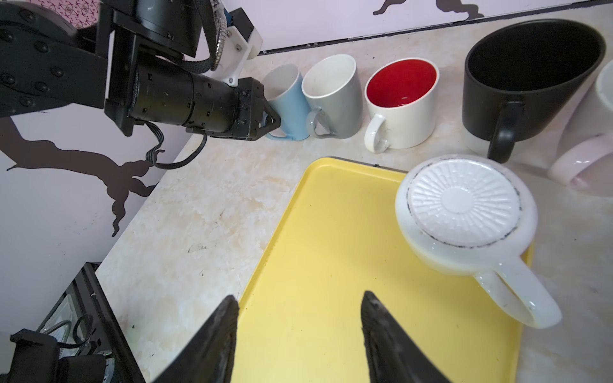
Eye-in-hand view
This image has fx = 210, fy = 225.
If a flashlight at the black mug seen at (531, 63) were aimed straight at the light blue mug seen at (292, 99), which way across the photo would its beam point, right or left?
Left.
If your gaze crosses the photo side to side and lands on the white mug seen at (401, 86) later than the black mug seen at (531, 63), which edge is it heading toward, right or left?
Left.
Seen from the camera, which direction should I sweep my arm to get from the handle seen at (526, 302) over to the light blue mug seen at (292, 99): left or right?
Left.
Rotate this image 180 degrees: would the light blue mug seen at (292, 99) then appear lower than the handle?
Yes.
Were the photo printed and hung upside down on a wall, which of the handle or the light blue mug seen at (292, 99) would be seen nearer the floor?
The light blue mug.
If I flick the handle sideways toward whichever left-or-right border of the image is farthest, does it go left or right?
Left.
